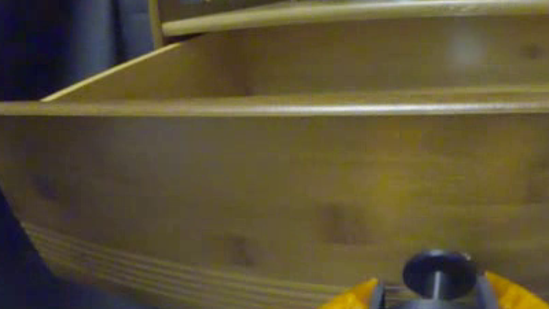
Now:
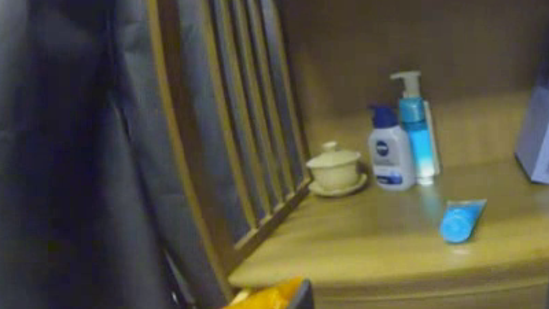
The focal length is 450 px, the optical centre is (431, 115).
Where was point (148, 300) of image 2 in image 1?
hidden
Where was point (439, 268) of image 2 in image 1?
[408, 1]
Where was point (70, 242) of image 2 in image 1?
[30, 65]
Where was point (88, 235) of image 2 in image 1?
[49, 60]
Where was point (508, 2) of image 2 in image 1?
out of view
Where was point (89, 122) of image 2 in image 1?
out of view
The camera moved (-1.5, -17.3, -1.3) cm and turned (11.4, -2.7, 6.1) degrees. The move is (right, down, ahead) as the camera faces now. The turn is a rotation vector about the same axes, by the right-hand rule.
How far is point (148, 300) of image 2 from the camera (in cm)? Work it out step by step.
Same point in image 1: hidden, so can't triangulate
Depth ≈ 66.6 cm
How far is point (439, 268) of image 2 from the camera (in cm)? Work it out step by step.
Same point in image 1: (408, 1)
Lens distortion: too large to triangulate
Depth ≈ 35.0 cm
